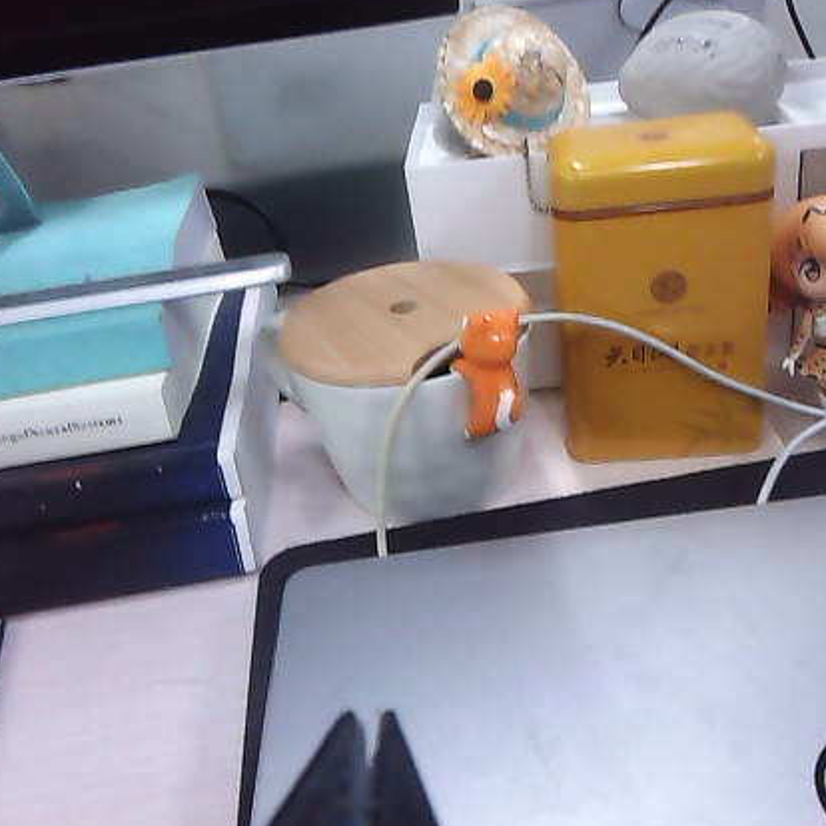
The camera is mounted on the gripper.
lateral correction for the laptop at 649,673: Right.
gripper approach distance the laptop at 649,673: 110 millimeters.
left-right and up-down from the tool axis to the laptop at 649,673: Right 59 millimeters, down 122 millimeters.
